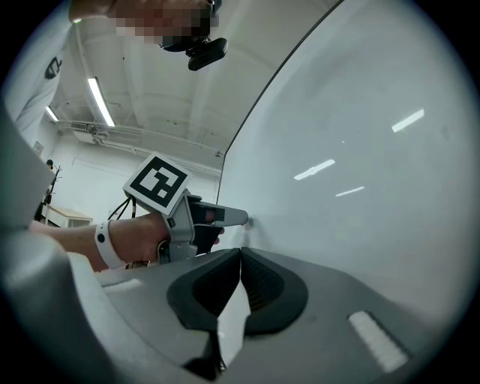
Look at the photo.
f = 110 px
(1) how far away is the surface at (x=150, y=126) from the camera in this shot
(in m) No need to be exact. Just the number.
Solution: 2.7
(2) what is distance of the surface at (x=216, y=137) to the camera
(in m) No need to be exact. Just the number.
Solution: 3.3
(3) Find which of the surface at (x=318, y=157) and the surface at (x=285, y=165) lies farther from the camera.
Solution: surface at (x=285, y=165)
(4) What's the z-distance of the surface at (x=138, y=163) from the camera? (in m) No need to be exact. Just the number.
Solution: 2.6
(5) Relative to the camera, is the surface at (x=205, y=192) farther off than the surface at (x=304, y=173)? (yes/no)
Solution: yes
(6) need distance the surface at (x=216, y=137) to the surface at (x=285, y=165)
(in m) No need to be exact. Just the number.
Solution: 3.6
